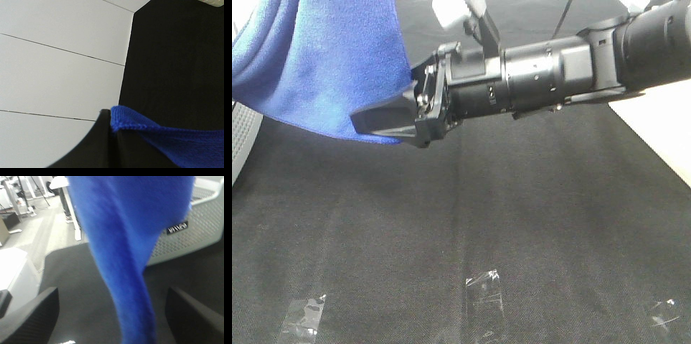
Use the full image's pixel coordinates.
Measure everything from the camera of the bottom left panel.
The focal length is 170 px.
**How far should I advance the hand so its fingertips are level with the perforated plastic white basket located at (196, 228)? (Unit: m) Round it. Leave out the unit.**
0.35

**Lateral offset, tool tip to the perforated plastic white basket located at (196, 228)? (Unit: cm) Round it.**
23 to the right

